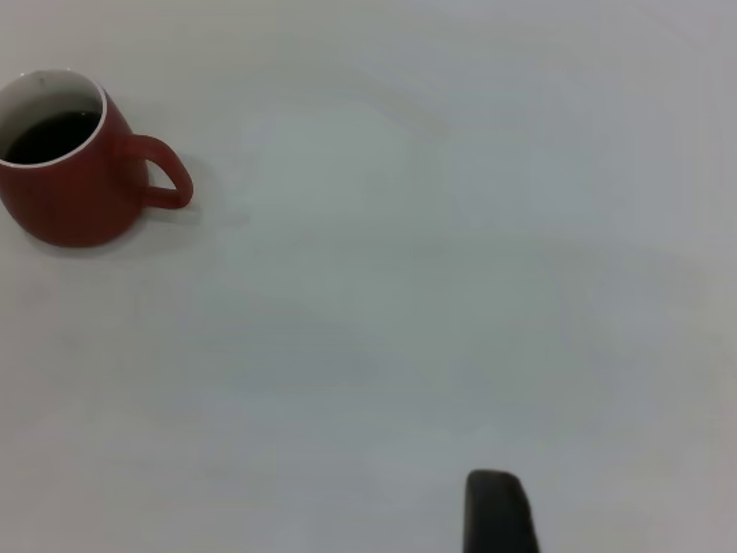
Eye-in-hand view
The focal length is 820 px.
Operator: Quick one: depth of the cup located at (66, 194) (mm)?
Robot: It's 515 millimetres away.
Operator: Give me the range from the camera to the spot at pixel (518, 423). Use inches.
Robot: It's roughly 19.8 inches from the lens.
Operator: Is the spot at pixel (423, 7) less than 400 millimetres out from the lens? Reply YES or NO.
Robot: NO
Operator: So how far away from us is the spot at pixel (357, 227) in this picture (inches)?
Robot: Its depth is about 22.7 inches.
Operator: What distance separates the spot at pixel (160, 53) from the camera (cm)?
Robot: About 65.8 centimetres from the camera.
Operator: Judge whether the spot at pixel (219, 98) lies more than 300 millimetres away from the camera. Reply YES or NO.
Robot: YES
